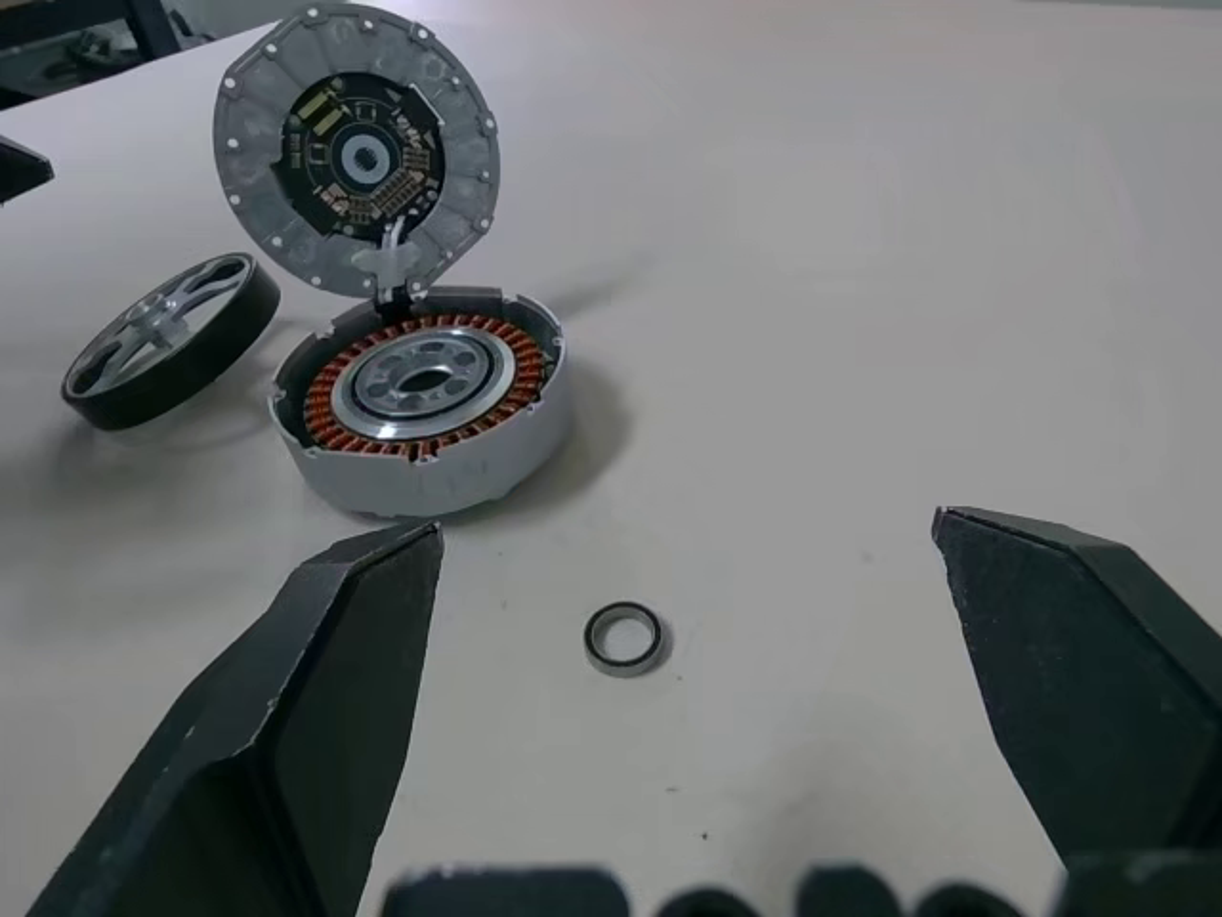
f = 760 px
(1) how wide the housing located at x=459, y=472 is?
Solution: 9.1 centimeters
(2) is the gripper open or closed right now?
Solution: it's open
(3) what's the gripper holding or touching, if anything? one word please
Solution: nothing
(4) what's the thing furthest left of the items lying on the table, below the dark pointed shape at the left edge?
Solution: a black-rimmed wheel with metal spokes
